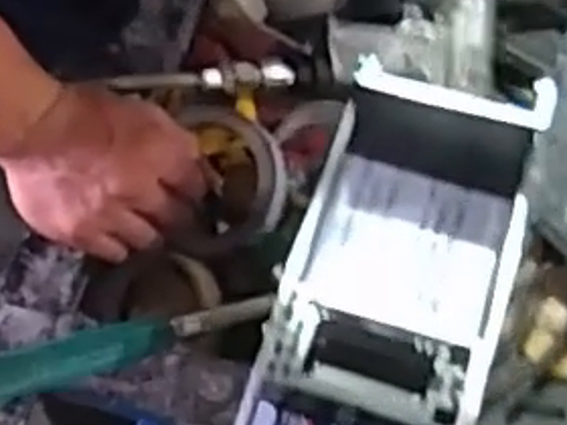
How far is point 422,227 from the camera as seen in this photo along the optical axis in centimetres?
66.4

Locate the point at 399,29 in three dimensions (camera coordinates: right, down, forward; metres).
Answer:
(0.083, -0.132, 0.835)

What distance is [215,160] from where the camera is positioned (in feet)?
2.58

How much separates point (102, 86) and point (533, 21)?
36.7 cm

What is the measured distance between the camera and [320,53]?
2.615 feet

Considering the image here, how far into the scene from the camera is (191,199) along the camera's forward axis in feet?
2.38

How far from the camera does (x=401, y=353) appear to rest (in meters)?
0.61

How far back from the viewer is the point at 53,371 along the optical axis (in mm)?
603

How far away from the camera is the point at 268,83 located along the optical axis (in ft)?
2.61

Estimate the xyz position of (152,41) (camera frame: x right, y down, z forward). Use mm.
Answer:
(-90, -117, 784)

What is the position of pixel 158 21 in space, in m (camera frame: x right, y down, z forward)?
(-0.087, -0.134, 0.799)

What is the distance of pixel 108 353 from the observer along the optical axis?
63.1 cm

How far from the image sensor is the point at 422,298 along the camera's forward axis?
642mm
